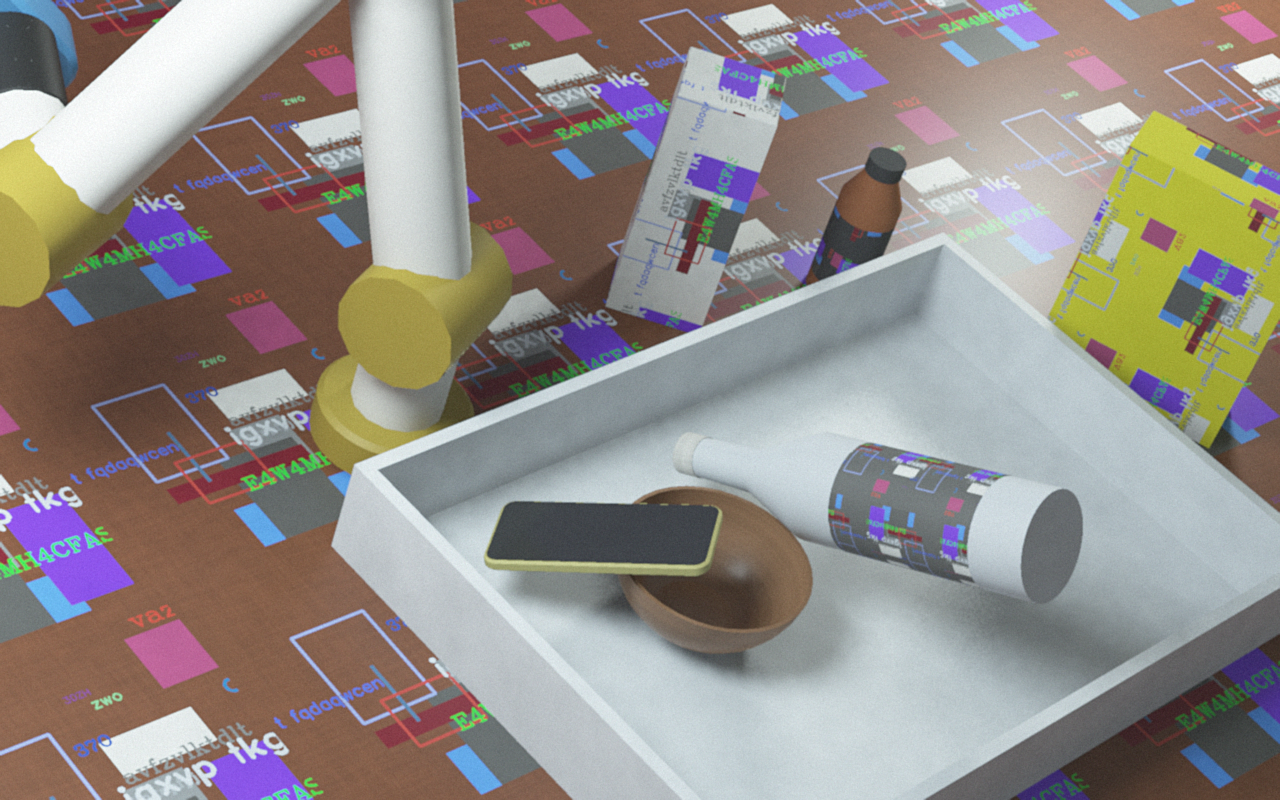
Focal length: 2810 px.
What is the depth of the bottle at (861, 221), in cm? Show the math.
Real size ≈ 10.5 cm
Endpoints: (841, 272), (891, 150)
Size in the image = sqrt((891 - 841)^2 + (272 - 150)^2) = 132 px
Depth = focal length * real size / size in the image = 2810 * 10.5 / 132 = 223.5 cm
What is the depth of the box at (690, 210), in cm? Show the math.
Real size ≈ 21.3 cm
Endpoints: (653, 320), (741, 63)
Size in the image = sqrt((741 - 653)^2 + (320 - 63)^2) = 272 px
Depth = focal length * real size / size in the image = 2810 * 21.3 / 272 = 220.0 cm
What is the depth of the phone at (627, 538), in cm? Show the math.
Real size ≈ 15.2 cm
Endpoints: (491, 534), (716, 541)
Size in the image = sqrt((716 - 491)^2 + (541 - 534)^2) = 225 px
Depth = focal length * real size / size in the image = 2810 * 15.2 / 225 = 189.8 cm
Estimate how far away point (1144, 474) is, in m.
2.120
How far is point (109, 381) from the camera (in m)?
1.928
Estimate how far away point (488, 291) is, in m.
1.876
